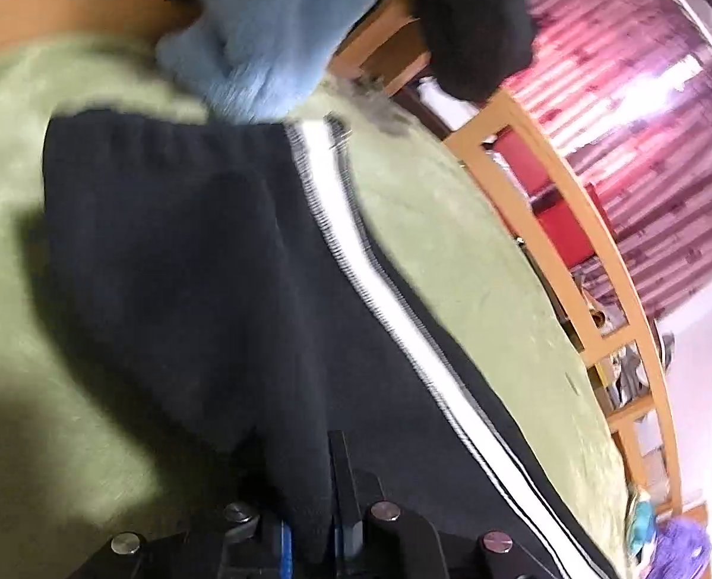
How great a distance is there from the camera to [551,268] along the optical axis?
0.832 metres

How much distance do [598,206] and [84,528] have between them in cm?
229.6

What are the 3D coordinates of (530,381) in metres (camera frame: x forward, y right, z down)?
(0.475, 0.256, 0.122)

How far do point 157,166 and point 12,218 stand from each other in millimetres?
70

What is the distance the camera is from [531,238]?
82.6 centimetres

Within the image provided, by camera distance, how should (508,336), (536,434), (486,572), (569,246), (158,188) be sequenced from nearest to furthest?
(486,572) < (158,188) < (536,434) < (508,336) < (569,246)

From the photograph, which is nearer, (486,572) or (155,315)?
(486,572)

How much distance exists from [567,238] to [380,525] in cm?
211.4

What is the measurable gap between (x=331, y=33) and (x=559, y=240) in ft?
6.218

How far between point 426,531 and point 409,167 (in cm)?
57.8

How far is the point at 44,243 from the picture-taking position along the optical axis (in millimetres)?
109

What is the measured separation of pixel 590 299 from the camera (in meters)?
1.739

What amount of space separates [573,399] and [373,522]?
0.751m

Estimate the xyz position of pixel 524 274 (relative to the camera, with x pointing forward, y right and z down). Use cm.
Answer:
(74.8, 37.0, -4.4)

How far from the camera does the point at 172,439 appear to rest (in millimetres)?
114

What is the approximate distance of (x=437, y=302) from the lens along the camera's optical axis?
14.05 inches

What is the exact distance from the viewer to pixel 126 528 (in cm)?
8.3

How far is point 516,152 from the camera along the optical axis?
1.742 m

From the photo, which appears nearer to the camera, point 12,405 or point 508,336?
point 12,405

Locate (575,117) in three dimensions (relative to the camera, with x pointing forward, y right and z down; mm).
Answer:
(1673, 1281, -1036)

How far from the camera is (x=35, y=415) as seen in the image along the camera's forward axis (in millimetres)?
79

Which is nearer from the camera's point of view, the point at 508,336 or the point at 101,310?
the point at 101,310

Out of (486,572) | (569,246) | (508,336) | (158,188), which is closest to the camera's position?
(486,572)
